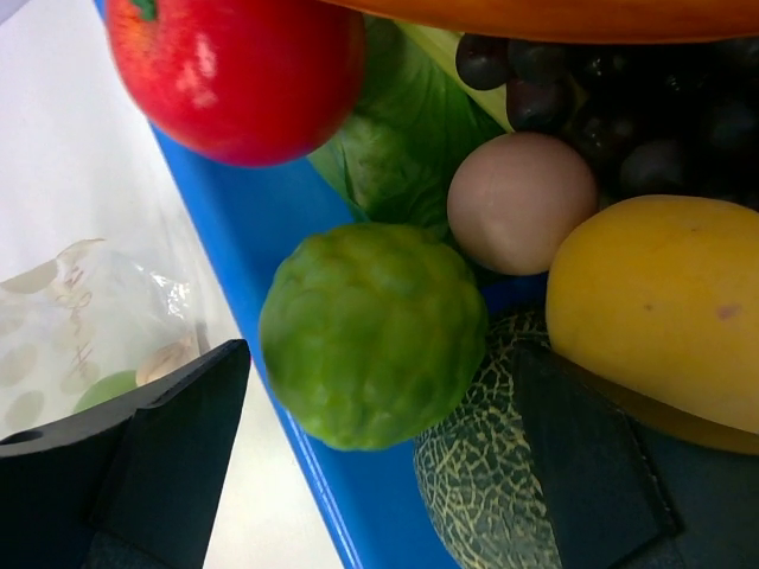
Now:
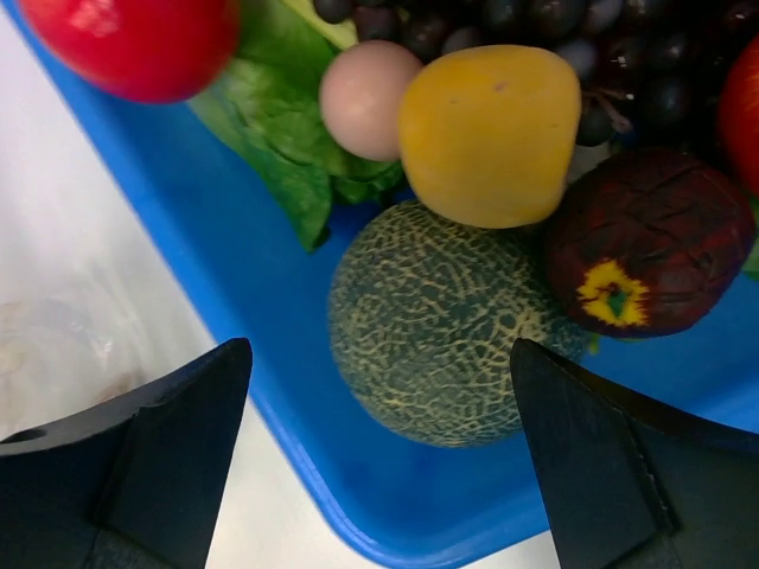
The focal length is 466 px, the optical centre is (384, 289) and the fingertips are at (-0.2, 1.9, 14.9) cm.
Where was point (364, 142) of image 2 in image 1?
[496, 261]
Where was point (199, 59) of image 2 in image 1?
[309, 124]
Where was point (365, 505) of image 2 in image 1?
out of view
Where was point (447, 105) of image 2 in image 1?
[637, 310]
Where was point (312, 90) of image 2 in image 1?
[439, 168]
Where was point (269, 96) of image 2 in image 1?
[385, 168]
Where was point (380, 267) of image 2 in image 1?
[486, 414]
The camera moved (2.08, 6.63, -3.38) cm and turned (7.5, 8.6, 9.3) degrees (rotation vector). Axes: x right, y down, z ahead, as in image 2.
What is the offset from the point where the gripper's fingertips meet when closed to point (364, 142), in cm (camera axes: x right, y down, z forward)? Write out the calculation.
In image 1: (496, 261)
Lens distortion: small
Without the rotation = (496, 261) rotated by (-7.5, -8.6, -9.3) degrees = (423, 310)
Parallax in y = 310 − 142 = 168 px
Pixels from centre = 310 − 289 = 21 px
Depth = (focal length × move down − pixels from centre × move ahead) ÷ parallax = (466 × 6.63 − 21 × (-3.38)) ÷ 168 = (3089.58 − (-70.98)) ÷ 168 = 3160.56 ÷ 168 = 18.8 cm
Right of the camera = (x − centre x) × depth ÷ focal length = (364 − 384) × 18.8 ÷ 466 = -0.8 cm
Down from the camera = (y − centre y) × depth ÷ focal length = (142 − 289) × 18.8 ÷ 466 = -5.9 cm
Offset = (right, down, depth) − fingertips = (-0.8, -5.9, 18.8) − (-0.2, 1.9, 14.9) = (-0.6, -7.8, 3.9) cm
Between the fingers? no
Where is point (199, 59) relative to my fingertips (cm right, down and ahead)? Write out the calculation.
In image 1: (309, 124)
Lens distortion: small
Without the rotation = (309, 124) rotated by (-7.5, -8.6, -9.3) degrees = (218, 205)
Parallax in y = 205 − 59 = 146 px
Pixels from centre = 205 − 289 = -84 px
Depth = (focal length × move down − pixels from centre × move ahead) ÷ parallax = (466 × 6.63 − (-84) × (-3.38)) ÷ 146 = (3089.58 − 283.92) ÷ 146 = 2805.66 ÷ 146 = 19.2 cm
Right of the camera = (x − centre x) × depth ÷ focal length = (199 − 384) × 19.2 ÷ 466 = -7.6 cm
Down from the camera = (y − centre y) × depth ÷ focal length = (59 − 289) × 19.2 ÷ 466 = -9.5 cm
Offset = (right, down, depth) − fingertips = (-7.6, -9.5, 19.2) − (-0.2, 1.9, 14.9) = (-7.4, -11.4, 4.3) cm
Between the fingers? no
